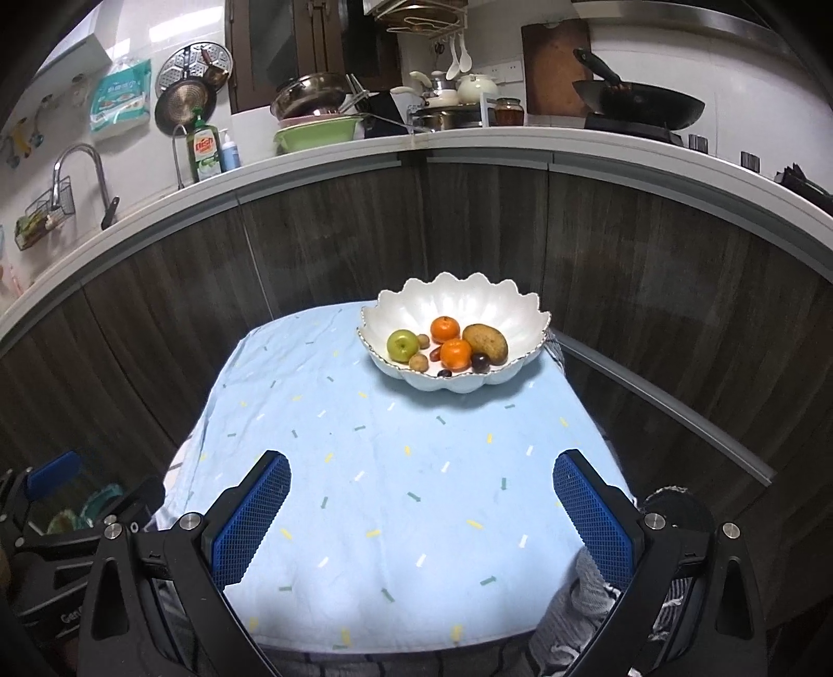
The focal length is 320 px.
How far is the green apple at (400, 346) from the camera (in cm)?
47.5
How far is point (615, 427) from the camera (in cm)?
56.2
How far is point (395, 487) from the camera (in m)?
0.324
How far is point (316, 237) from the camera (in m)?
0.662
